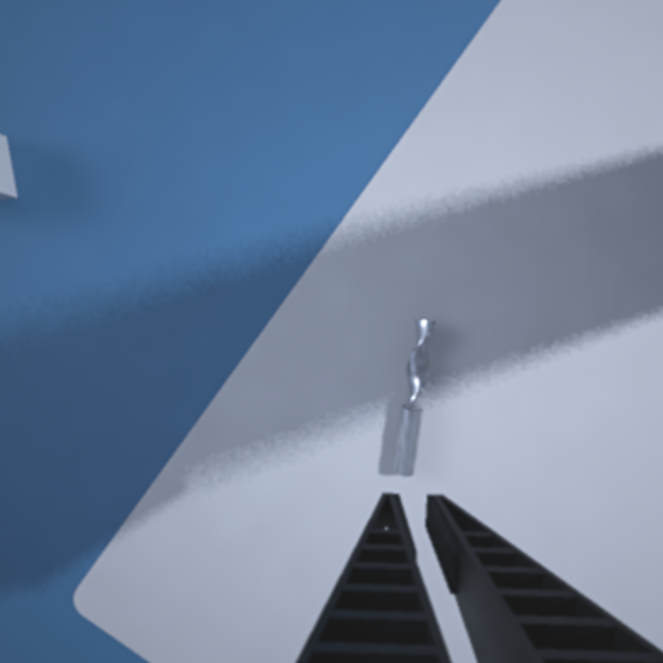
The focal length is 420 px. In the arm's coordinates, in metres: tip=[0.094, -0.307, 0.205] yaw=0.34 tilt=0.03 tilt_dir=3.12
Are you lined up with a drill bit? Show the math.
Drill bit: pixel (413, 408)
Where the gripper would land: (382, 410)
Offset right in the image ≈ 0.017 m
Offset up in the image ≈ 0.005 m
Image right, in the arm's axes = (cos(yaw), sin(yaw)) = (cos(0.34), sin(0.34)) = (0.943, 0.333)
Image up, in the arm's axes = (-sin(yaw), cos(yaw)) = (-0.333, 0.943)
Move = offset right × image right + offset up × image up = 0.017 × (0.943, 0.333) + 0.005 × (-0.333, 0.943) = (0.014, 0.010) m
Goal = tip + move = (0.094, -0.307) + (0.014, 0.010) = (0.108, -0.297) m
Length of the move = √(0.014² + 0.010²) = 0.017 m
Lined up (within 0.02 m)? 0.017 < 0.02, so yes
